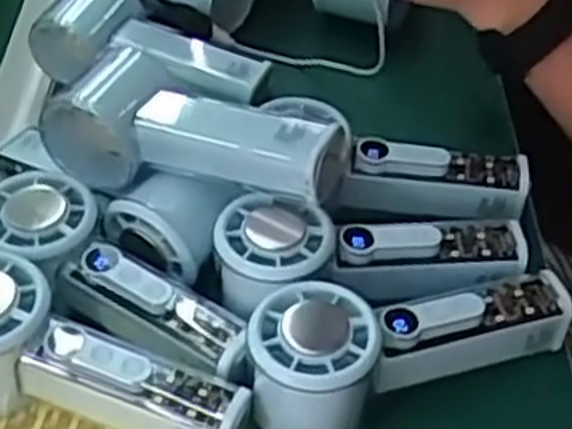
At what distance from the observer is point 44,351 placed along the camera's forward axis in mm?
428

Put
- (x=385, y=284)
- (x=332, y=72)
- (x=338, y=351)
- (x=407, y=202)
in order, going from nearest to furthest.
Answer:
(x=338, y=351), (x=385, y=284), (x=407, y=202), (x=332, y=72)

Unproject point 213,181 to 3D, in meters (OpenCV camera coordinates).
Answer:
(-0.036, -0.016, 0.476)

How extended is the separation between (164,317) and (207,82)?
0.192 meters

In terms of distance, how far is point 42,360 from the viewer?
42.8cm

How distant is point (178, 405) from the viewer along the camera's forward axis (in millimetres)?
420

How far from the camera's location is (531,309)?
1.485ft

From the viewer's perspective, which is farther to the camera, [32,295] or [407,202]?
[407,202]

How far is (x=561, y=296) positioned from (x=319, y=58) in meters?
0.245

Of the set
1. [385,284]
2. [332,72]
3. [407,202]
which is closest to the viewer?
[385,284]

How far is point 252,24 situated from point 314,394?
35.0 cm

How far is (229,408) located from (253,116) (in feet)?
0.467

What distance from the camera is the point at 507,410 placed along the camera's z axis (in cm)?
51.6

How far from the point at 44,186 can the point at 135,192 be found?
0.149ft

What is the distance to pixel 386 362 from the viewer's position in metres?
0.431

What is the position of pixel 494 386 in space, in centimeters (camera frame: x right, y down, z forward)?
(11.1, 9.2, 50.6)

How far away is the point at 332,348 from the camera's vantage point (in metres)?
0.408

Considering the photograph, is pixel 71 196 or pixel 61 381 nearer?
pixel 61 381

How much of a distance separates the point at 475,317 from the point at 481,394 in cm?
8.4

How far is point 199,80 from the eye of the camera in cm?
59.1

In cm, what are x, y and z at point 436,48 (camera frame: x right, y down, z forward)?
(9.1, -10.0, 56.7)

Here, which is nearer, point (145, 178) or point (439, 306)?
point (439, 306)

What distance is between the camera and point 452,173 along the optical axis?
518 millimetres
